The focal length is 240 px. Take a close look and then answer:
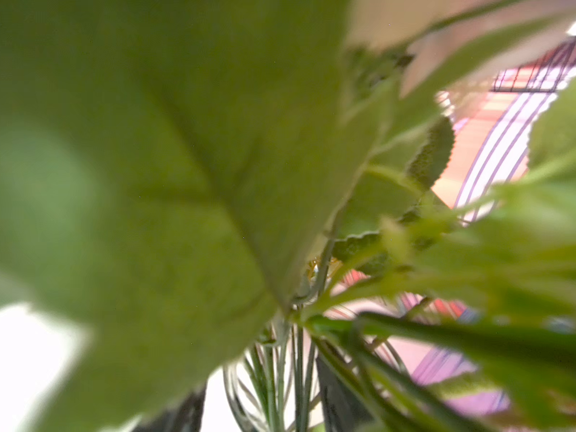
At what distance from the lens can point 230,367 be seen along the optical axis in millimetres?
74

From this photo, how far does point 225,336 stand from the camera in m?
0.074

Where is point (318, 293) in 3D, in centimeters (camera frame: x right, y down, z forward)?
(1.1, 2.8, 9.5)

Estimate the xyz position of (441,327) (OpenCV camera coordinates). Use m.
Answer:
(0.045, 0.031, 0.077)

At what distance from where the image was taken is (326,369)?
0.252 ft

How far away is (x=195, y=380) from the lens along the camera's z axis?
0.072 meters

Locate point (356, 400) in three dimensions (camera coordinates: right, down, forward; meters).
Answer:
(0.018, 0.046, 0.067)

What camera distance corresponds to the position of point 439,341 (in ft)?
0.252

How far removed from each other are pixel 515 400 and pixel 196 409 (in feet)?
0.273

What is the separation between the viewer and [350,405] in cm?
6.5

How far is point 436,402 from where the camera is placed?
6.6 cm

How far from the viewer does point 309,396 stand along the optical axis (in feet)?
0.244

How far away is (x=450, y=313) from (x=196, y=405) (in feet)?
0.289

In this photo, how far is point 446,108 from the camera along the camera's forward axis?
3.66 inches
